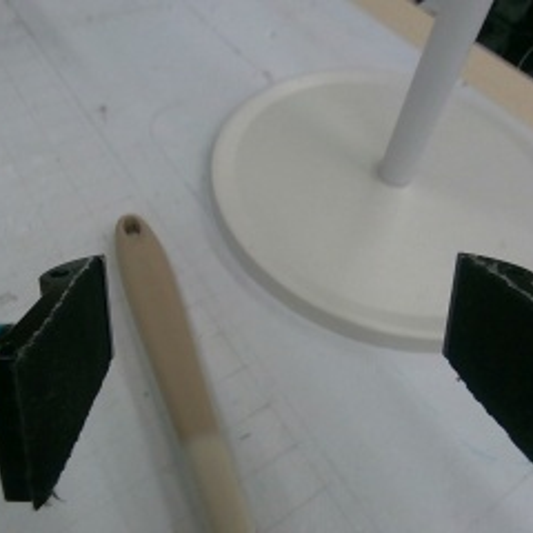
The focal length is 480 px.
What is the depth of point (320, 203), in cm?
25.2
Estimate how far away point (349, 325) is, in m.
0.215
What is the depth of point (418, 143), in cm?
24.4
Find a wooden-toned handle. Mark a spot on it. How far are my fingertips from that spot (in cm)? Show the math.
Where the fingertips would meet: at (266, 294), depth ~ 11.2 cm
Wooden-toned handle: at (152, 292), depth ~ 20.9 cm
Ahead = object depth - fingertip depth = 20.9 - 11.2 = 9.7 cm
Right of the fingertips ~ -4.2 cm
Down from the fingertips ~ 0.5 cm
Total distance = sqrt(ahead**2 + right**2 + down**2) = sqrt(9.7**2 + (-4.2)**2 + 0.5**2) = 10.6 cm
